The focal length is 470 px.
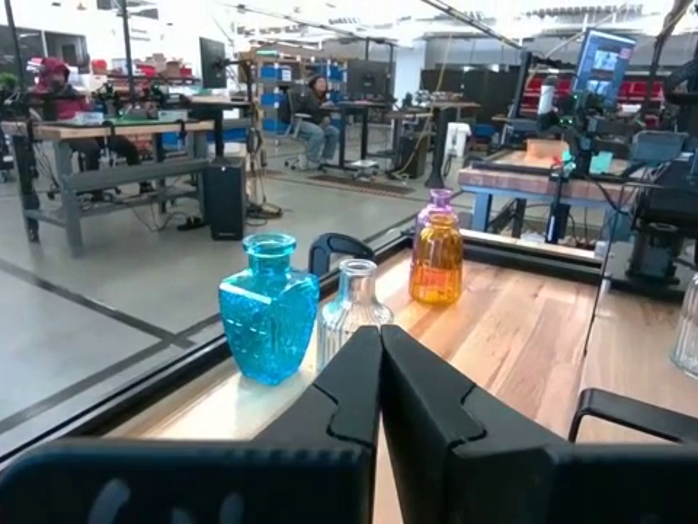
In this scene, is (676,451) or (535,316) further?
(535,316)

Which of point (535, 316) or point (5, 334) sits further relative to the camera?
point (5, 334)

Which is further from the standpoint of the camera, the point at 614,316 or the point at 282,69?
the point at 282,69

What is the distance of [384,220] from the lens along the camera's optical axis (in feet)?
14.609

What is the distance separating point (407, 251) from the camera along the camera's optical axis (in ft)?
2.622

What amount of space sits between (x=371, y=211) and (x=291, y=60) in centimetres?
233.8

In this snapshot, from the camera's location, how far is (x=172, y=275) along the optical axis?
10.430 feet

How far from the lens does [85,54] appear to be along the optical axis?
485.8 cm

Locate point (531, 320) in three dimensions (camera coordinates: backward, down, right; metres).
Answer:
(-0.573, 0.071, 0.221)

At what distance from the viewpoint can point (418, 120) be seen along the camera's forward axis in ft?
19.548

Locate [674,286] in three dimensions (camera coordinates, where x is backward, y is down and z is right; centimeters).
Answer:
(-64.1, 3.3, 44.1)

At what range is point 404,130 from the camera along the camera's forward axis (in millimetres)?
6047

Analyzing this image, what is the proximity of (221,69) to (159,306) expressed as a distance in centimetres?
292.0

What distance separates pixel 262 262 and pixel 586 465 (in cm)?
36.9

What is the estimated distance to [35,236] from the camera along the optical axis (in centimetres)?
368.2

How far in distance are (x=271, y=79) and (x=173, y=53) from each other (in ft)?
3.920

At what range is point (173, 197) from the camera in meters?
4.302
